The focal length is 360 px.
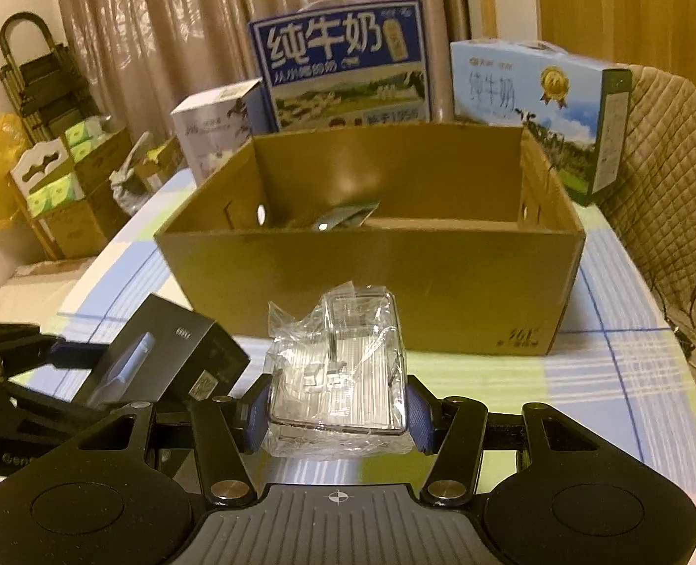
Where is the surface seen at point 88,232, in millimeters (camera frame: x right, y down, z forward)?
(-897, -181, 1046)

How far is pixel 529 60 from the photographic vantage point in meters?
0.398

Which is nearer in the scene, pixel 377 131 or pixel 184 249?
pixel 184 249

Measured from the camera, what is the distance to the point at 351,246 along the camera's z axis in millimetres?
247

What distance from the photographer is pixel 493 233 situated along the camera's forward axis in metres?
0.216

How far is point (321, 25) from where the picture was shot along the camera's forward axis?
37.4 centimetres

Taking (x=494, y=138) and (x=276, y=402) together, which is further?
(x=494, y=138)

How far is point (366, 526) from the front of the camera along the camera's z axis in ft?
0.158

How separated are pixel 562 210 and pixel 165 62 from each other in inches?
68.30

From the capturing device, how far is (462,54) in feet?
1.611

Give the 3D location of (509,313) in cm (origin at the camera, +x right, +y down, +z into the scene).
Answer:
(12.1, 2.2, 25.8)

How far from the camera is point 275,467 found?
9.76 inches

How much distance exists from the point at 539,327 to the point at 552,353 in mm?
46

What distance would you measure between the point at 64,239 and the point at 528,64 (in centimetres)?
146.3

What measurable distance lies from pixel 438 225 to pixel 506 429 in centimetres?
38.8

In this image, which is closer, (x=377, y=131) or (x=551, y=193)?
(x=551, y=193)

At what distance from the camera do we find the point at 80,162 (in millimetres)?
936

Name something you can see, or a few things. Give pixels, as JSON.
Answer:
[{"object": "padded chair", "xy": [674, 175]}, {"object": "cardboard box", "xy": [377, 278]}]
